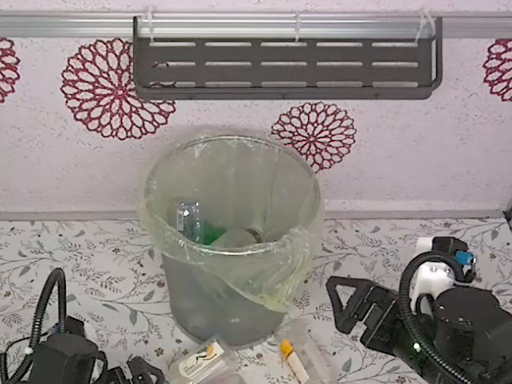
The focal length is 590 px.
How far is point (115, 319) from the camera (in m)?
1.077
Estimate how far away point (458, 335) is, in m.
0.537
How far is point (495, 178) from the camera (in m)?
1.227
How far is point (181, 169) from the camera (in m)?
0.964
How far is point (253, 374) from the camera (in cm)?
100.5
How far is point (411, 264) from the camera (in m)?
0.587
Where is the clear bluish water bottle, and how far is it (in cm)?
(189, 214), 93.7 cm
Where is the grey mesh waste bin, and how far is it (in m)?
(232, 217), 1.056 m
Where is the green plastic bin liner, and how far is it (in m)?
(245, 213), 1.054 m
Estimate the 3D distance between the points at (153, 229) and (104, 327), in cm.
30.3
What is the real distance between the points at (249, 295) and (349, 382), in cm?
26.3
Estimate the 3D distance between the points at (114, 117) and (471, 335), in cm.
78.5
